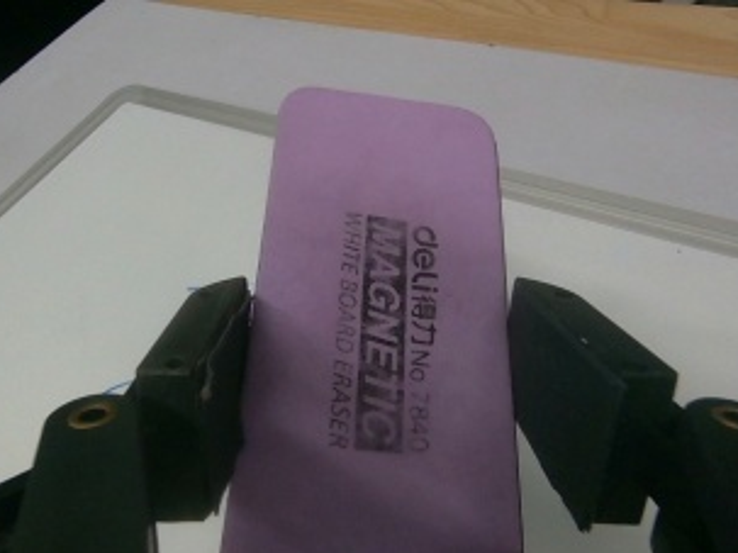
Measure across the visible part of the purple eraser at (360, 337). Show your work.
True size ≈ 4.4 cm
Opposite edges: (252, 337), (505, 337)
Size in the image = 505 - 252 = 253 px
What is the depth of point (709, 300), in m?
0.198
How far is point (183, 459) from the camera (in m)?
0.071
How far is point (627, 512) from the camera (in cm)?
7.2
